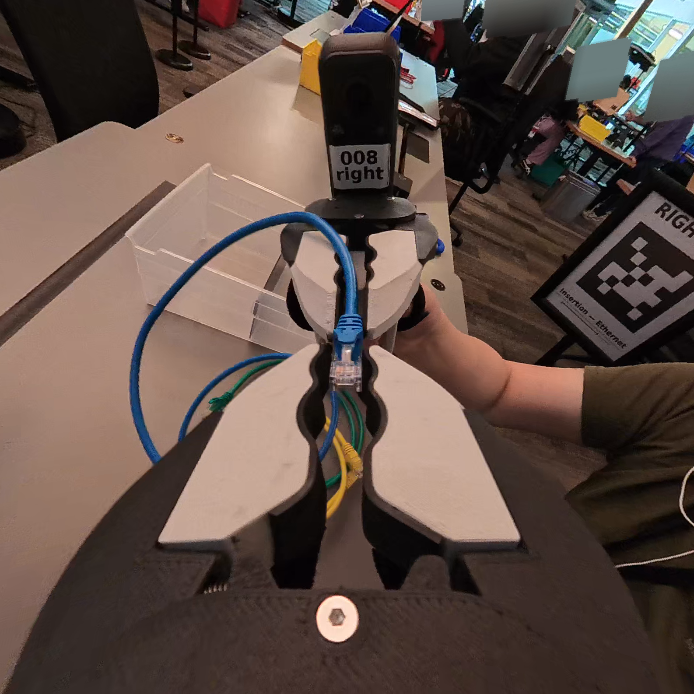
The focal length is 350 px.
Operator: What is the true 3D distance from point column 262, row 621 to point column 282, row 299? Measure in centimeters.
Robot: Roughly 37.0 centimeters.
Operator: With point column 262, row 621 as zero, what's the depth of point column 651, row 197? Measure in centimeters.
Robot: Roughly 59.7 centimeters.
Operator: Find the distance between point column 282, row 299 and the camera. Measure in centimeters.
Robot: Roughly 40.1 centimeters.
